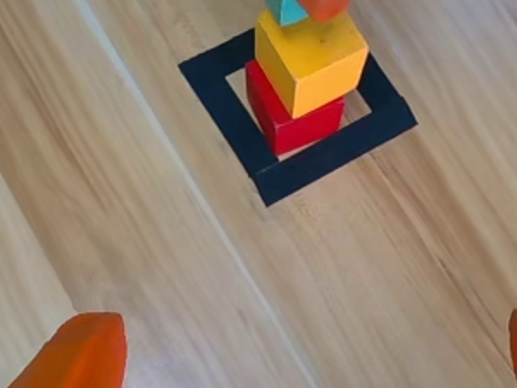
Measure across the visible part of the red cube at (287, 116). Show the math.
Real size: about 4.9 cm
Edge pixels: (249, 101), (330, 134)
Size in pixels = sqrt((330 - 249)^2 + (134 - 101)^2) = 87 px
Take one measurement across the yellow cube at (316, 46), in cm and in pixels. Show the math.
Real size: about 4.7 cm
Edge pixels: (268, 75), (354, 24)
Size in pixels = sqrt((354 - 268)^2 + (75 - 24)^2) = 100 px
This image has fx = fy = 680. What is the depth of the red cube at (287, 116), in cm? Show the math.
Distance from the camera = focal length * real size / size in pixels = 680 * 4.9 / 87 = 38.3 cm
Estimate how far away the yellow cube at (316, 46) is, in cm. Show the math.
Distance from the camera = focal length * real size / size in pixels = 680 * 4.7 / 100 = 32.0 cm
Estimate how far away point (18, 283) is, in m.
0.37
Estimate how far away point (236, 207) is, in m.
0.38
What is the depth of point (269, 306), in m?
0.37
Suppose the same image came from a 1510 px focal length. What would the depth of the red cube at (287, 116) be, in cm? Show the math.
Distance from the camera = focal length * real size / size in pixels = 1510 * 4.9 / 87 = 85.0 cm
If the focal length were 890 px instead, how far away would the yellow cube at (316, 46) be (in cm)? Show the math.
Distance from the camera = focal length * real size / size in pixels = 890 * 4.7 / 100 = 41.8 cm
